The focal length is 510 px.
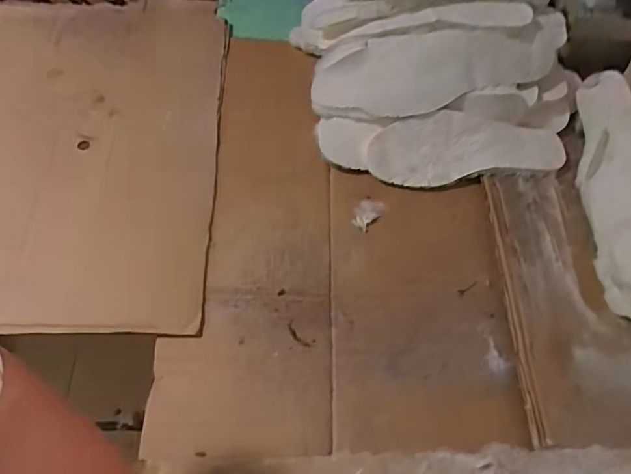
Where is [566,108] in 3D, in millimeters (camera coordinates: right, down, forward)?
(344, -176, 701)

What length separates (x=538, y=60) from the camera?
660 mm

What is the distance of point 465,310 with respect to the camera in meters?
0.579

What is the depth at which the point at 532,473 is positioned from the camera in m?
0.479

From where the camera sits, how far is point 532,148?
0.684m

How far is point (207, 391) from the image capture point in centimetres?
52.2

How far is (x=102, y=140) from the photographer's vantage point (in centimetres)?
67.0

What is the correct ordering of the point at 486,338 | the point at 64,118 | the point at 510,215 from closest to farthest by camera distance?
the point at 486,338 → the point at 510,215 → the point at 64,118

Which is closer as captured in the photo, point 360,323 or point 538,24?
point 360,323

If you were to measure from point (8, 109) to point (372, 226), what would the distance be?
0.578m

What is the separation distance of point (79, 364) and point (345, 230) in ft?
1.072

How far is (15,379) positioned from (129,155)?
0.349 m

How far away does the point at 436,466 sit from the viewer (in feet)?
1.586

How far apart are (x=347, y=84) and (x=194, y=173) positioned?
0.247 metres

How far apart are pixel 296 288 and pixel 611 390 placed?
0.353 meters

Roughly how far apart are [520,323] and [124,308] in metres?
0.511

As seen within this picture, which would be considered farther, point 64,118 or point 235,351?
point 64,118

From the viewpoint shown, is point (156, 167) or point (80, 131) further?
point (80, 131)

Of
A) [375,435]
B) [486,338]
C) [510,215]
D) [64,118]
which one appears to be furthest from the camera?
[64,118]

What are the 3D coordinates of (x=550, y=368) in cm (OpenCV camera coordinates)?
(25.0, 14.0, 54.4)

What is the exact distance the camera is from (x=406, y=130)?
64.4 cm

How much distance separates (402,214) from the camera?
0.636 metres

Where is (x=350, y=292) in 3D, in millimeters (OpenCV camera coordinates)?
(40, 62, 580)
